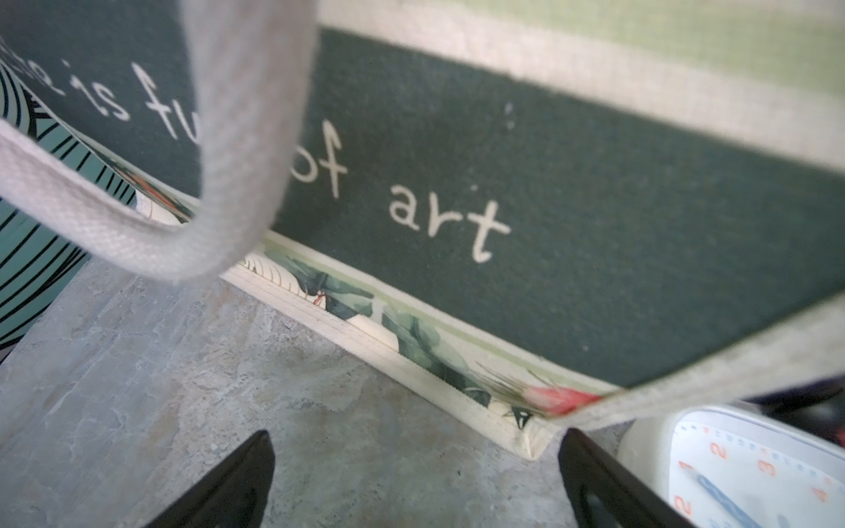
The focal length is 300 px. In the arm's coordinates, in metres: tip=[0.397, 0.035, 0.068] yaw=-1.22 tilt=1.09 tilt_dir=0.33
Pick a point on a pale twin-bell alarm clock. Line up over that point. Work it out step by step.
Pale twin-bell alarm clock: at (735, 468)
Where the gripper would land: (413, 457)
Gap right in the image: about 0.130 m
Gap up in the image: about -0.007 m
Image right, in the arm's axes = (cos(yaw), sin(yaw)) = (cos(-1.22), sin(-1.22)) = (0.344, -0.939)
Image up, in the arm's axes = (-sin(yaw), cos(yaw)) = (0.939, 0.344)
Move = gap right * image right + gap up * image up = 0.130 * (0.344, -0.939) + (-0.007) * (0.939, 0.344) = (0.038, -0.124) m
Target = tip + move = (0.397, 0.035) + (0.038, -0.124) = (0.435, -0.089) m
Length of the move = sqrt(0.038^2 + (-0.124)^2) = 0.130 m
Lined up already (within 0.02 m)? 0.130 >= 0.02, so no
